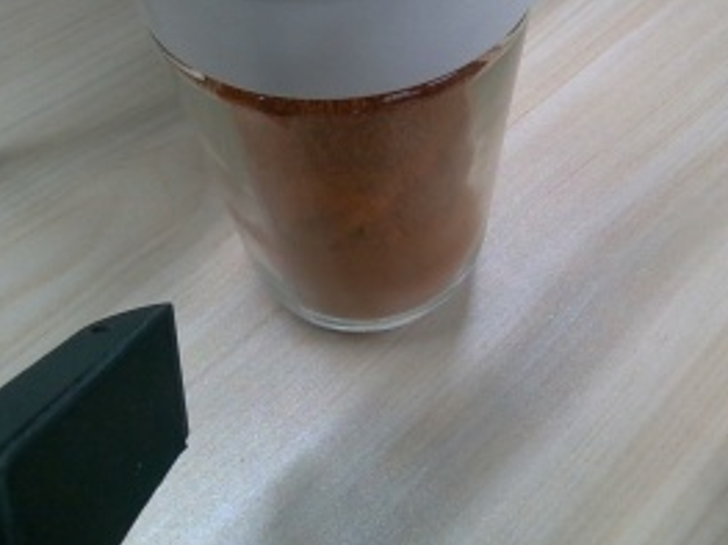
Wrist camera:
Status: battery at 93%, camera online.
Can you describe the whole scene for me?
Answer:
A clear glass jar holding a reddish-brown substance stands on a pale surface with a wood grain pattern. Its pale grey or white lid is partly cut off by the top of the photo. A dark, blocky object, probably part of the gripper, pokes in at the lower left.
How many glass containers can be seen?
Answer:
Just one.
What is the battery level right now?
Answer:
The battery is at 93%.
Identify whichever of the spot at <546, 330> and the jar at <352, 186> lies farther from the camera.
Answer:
spot at <546, 330>
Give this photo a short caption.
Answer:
Jar of reddish-brown powder on a table
